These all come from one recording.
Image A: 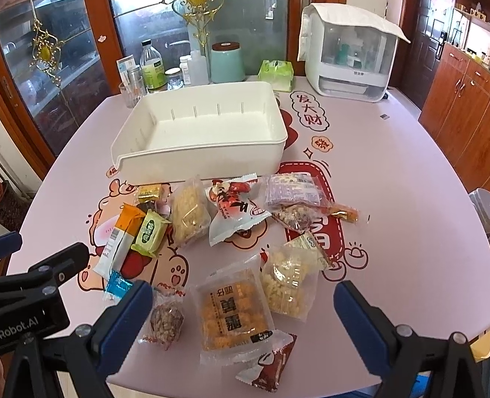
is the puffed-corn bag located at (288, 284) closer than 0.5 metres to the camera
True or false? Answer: true
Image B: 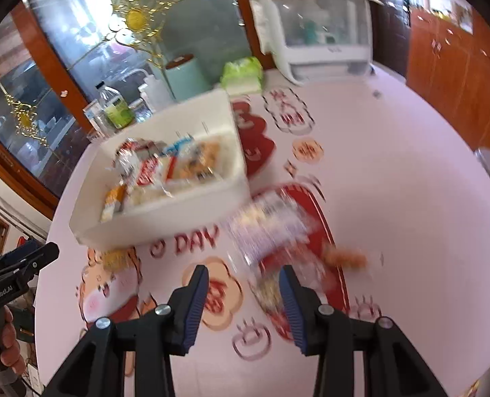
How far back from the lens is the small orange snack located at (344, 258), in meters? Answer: approximately 0.203 metres
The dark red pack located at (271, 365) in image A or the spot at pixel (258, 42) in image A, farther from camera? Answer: the spot at pixel (258, 42) in image A
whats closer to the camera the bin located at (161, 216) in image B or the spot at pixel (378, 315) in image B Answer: the spot at pixel (378, 315) in image B
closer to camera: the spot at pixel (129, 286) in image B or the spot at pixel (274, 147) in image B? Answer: the spot at pixel (129, 286) in image B
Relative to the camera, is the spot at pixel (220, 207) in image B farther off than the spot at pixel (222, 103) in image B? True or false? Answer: false
